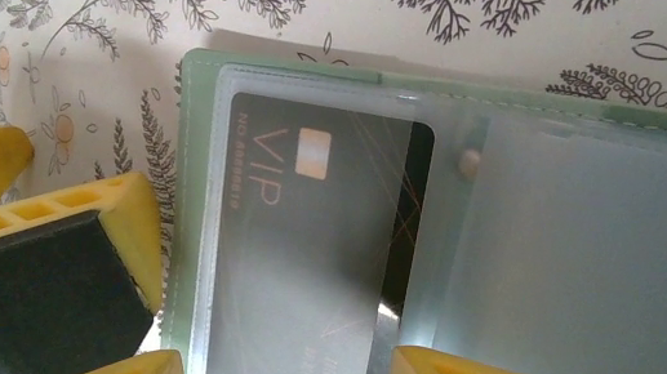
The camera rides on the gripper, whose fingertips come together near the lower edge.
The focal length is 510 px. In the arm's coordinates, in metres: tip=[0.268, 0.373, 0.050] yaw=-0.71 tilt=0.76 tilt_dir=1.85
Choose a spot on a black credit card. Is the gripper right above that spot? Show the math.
Black credit card: pixel (310, 283)
Spot straight below the gripper: (363, 328)
Error right in the image ≈ -0.014 m
Error up in the image ≈ 0.009 m
Image right, in the arm's axes = (cos(yaw), sin(yaw)) = (cos(-0.71), sin(-0.71)) = (0.758, -0.652)
Image up, in the arm's axes = (-sin(yaw), cos(yaw)) = (0.652, 0.758)
Move = error right × image right + error up × image up = -0.014 × (0.758, -0.652) + 0.009 × (0.652, 0.758) = (-0.005, 0.016) m
Goal = tip + move = (0.268, 0.373) + (-0.005, 0.016) = (0.263, 0.389) m
Length of the move = √((-0.005)² + 0.016²) = 0.017 m
Lined up (within 0.02 m)? 0.017 < 0.02, so yes
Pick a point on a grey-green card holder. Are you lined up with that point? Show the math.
Grey-green card holder: pixel (290, 89)
Spot straight below the gripper: (363, 328)
Error right in the image ≈ -0.017 m
Error up in the image ≈ 0.055 m
Image right, in the arm's axes = (cos(yaw), sin(yaw)) = (cos(-0.71), sin(-0.71)) = (0.758, -0.652)
Image up, in the arm's axes = (-sin(yaw), cos(yaw)) = (0.652, 0.758)
Move = error right × image right + error up × image up = -0.017 × (0.758, -0.652) + 0.055 × (0.652, 0.758) = (0.023, 0.053) m
Goal = tip + move = (0.268, 0.373) + (0.023, 0.053) = (0.291, 0.426) m
Length of the move = √(0.023² + 0.053²) = 0.058 m
Lined up (within 0.02 m)? 0.058 ≥ 0.02, so no
